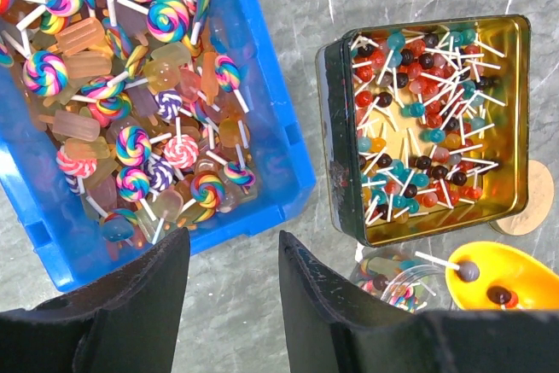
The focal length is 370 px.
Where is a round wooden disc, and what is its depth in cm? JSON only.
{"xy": [521, 223], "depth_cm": 39.3}
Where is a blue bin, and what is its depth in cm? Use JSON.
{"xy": [64, 235], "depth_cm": 19.8}
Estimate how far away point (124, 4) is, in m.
0.211
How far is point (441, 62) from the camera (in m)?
0.331
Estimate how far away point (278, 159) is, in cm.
23.0
